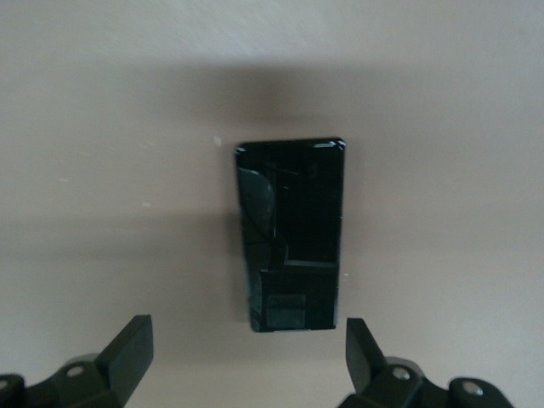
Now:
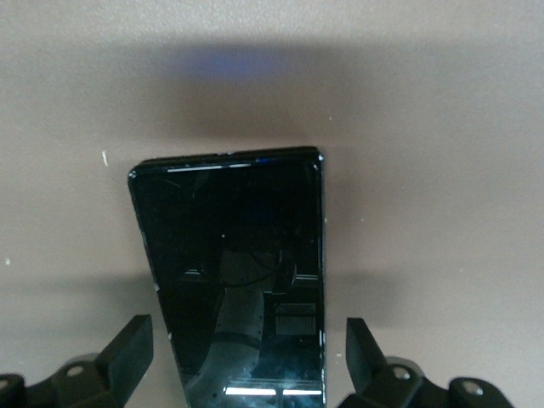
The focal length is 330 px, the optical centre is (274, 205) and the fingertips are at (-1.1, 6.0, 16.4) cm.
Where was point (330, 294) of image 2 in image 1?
[344, 236]
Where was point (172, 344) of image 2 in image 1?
[248, 268]
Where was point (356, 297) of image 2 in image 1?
[361, 240]
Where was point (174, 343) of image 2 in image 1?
[249, 266]
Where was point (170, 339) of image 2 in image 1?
[246, 264]
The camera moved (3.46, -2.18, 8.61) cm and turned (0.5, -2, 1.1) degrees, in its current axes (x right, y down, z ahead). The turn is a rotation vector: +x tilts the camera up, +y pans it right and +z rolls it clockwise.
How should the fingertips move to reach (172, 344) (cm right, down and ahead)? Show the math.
Same point in image 1: (248, 268)
Lens distortion: small
Without the rotation = (248, 268) rotated by (-0.5, 2, -1.1) degrees = (261, 271)
Disparity in x = 261 - 172 = 89 px
Pixels from centre = 261 - 274 = -13 px
Depth = (focal length * move right - pixels from centre * move ahead) / disparity = (330 * 3.46 - (-13) * 8.61) / 89 = (1141.8 - (-111.93)) / 89 = 1253.73 / 89 = 14.1 cm
Right of the camera = (x - centre x) * depth / focal length = (172 - 274) * 14.1 / 330 = -4.4 cm
Down from the camera = (y - centre y) * depth / focal length = (344 - 205) * 14.1 / 330 = 5.9 cm
Offset = (right, down, depth) - fingertips = (-4.4, 5.9, 14.1) - (-1.1, 6.0, 16.4) = (-3.3, -0.1, -2.3) cm
If I closed now, would that point be between the fingertips? maybe
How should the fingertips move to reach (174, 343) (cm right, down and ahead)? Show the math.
Same point in image 1: (249, 266)
Lens distortion: small
Without the rotation = (249, 266) rotated by (-0.5, 2, -1.1) degrees = (262, 269)
Disparity in x = 262 - 174 = 88 px
Pixels from centre = 262 - 274 = -12 px
Depth = (focal length * move right - pixels from centre * move ahead) / disparity = (330 * 3.46 - (-12) * 8.61) / 88 = (1141.8 - (-103.32)) / 88 = 1245.12 / 88 = 14.1 cm
Right of the camera = (x - centre x) * depth / focal length = (174 - 274) * 14.1 / 330 = -4.3 cm
Down from the camera = (y - centre y) * depth / focal length = (343 - 205) * 14.1 / 330 = 5.9 cm
Offset = (right, down, depth) - fingertips = (-4.3, 5.9, 14.1) - (-1.1, 6.0, 16.4) = (-3.2, -0.1, -2.3) cm
If I closed now, would that point be between the fingertips? maybe
